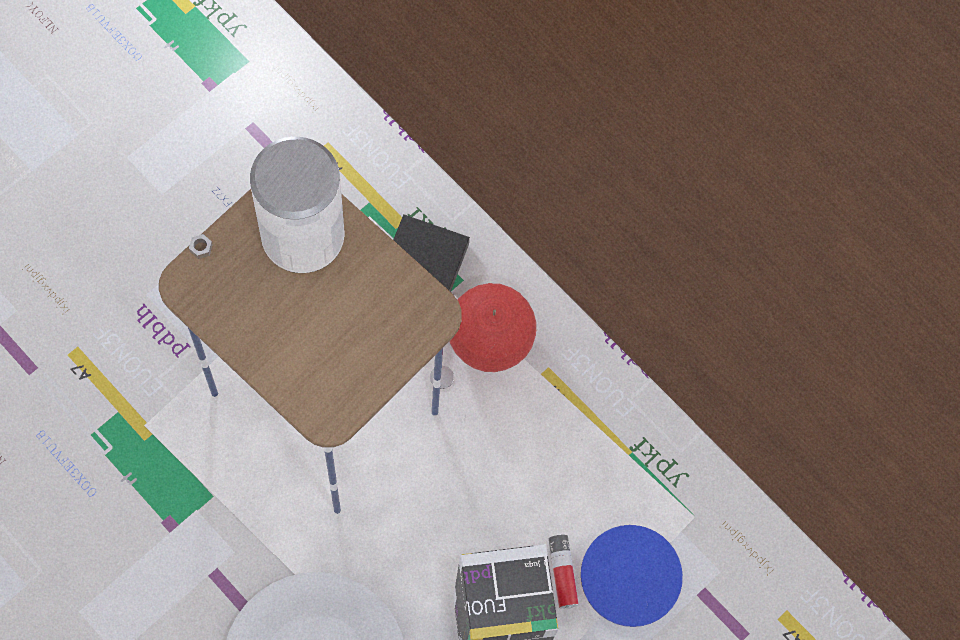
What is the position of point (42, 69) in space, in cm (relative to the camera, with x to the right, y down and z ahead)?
(-43.8, -25.1, 178.1)

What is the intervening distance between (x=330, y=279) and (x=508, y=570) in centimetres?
27.5

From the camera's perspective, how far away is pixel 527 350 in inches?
65.26

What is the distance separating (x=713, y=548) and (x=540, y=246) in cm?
95.8

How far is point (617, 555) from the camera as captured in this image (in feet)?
5.39

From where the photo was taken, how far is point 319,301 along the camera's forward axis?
55.22 inches

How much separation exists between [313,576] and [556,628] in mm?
285

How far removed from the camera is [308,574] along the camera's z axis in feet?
5.29

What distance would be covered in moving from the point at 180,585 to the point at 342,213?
44.2cm

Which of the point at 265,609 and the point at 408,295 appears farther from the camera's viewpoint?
the point at 265,609

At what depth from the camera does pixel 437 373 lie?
5.095ft

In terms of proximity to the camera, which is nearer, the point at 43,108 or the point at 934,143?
the point at 43,108

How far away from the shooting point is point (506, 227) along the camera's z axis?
8.380 feet

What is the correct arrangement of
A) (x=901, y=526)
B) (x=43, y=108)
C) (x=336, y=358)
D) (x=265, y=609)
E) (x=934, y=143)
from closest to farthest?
(x=336, y=358)
(x=265, y=609)
(x=43, y=108)
(x=901, y=526)
(x=934, y=143)

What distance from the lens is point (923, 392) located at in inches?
98.47

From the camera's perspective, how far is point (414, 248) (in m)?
1.71

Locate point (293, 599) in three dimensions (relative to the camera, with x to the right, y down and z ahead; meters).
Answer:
(-0.169, 0.253, 1.609)
